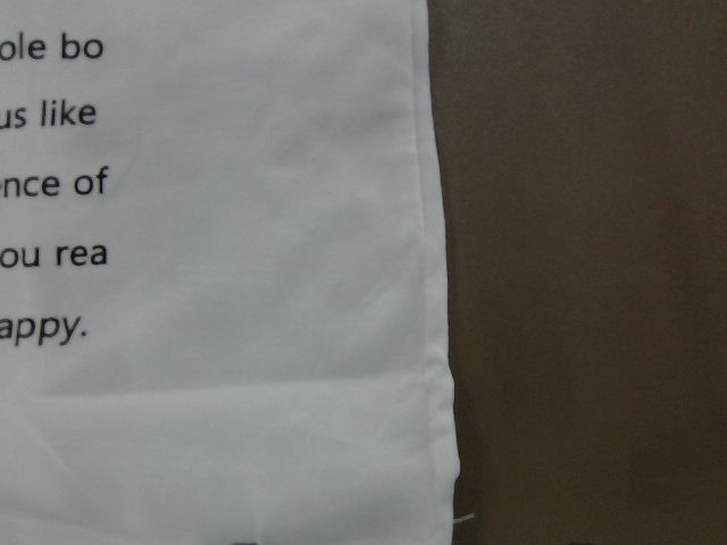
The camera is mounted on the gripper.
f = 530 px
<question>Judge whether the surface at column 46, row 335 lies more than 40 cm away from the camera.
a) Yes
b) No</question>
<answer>b)</answer>
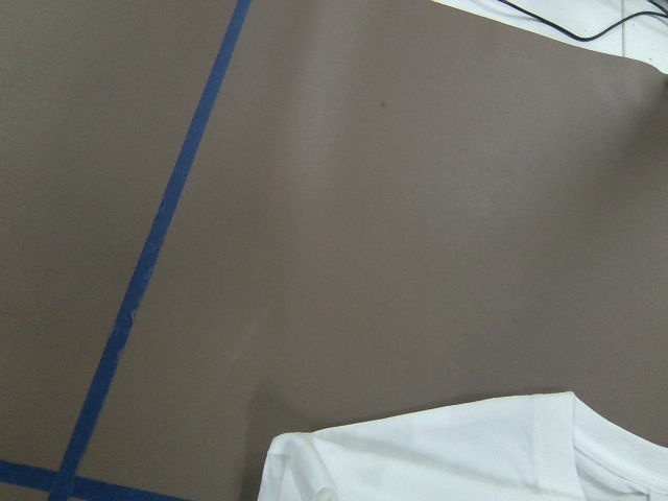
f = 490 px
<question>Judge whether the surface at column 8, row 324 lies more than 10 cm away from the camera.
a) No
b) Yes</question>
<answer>b)</answer>
